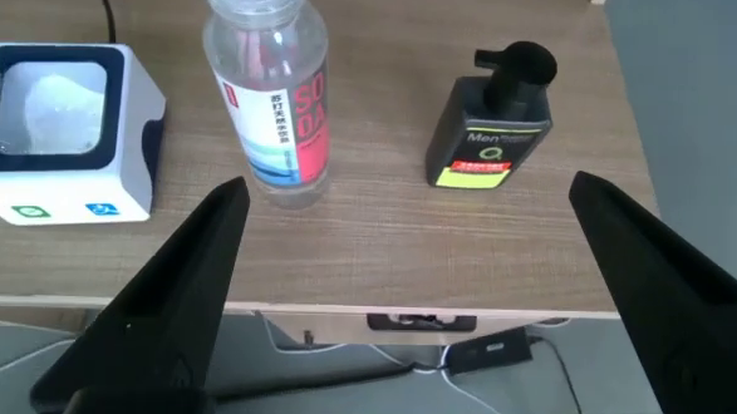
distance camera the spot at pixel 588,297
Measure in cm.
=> ~32.4 centimetres.
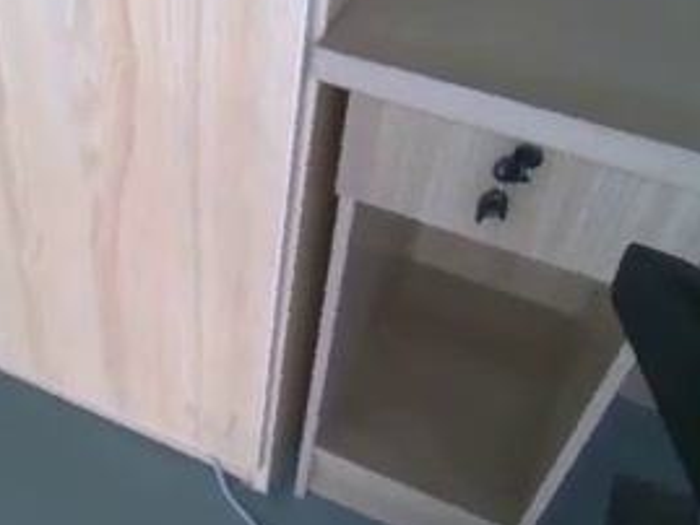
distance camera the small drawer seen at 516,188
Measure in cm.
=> ~65.4 centimetres.
